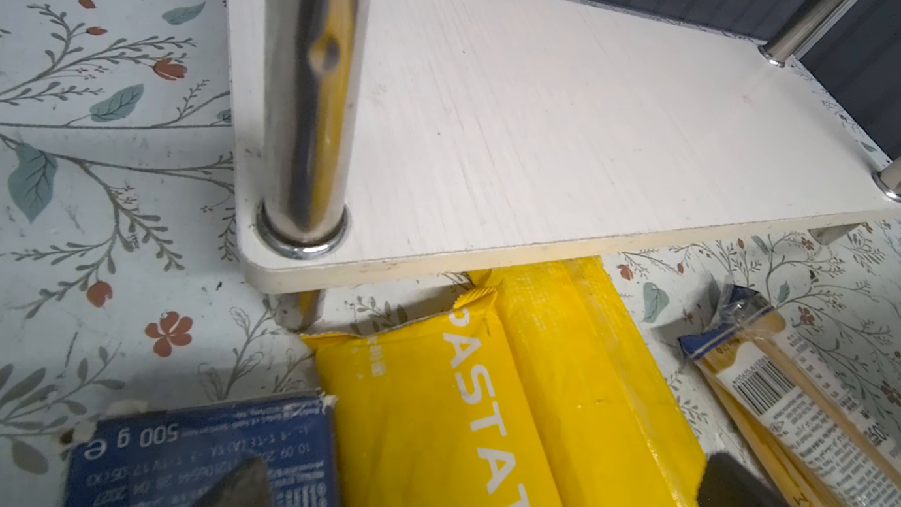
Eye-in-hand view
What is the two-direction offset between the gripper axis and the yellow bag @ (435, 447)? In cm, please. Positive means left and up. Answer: 1.8, -5.5
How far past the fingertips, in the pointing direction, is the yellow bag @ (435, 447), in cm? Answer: 4.9
